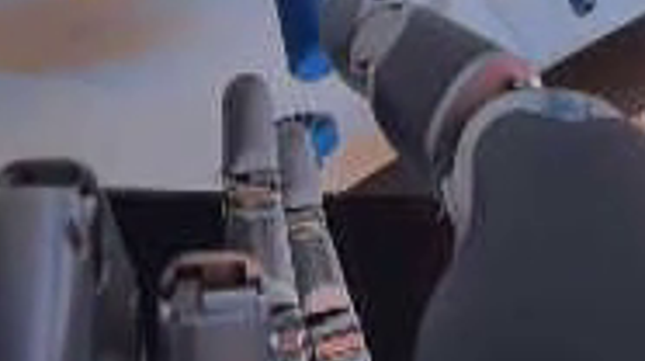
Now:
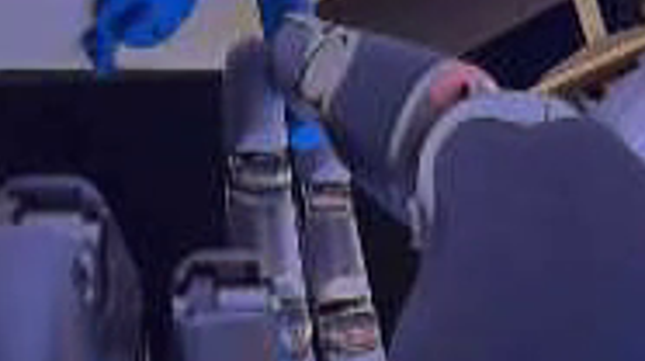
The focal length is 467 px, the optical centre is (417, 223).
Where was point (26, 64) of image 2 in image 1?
[167, 187]
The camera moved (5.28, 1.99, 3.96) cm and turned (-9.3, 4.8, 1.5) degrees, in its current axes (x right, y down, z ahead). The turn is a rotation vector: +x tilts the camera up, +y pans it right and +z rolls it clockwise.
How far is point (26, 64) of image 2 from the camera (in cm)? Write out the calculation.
In image 1: (167, 187)
Lens distortion: too large to triangulate
Depth ≈ 22.0 cm
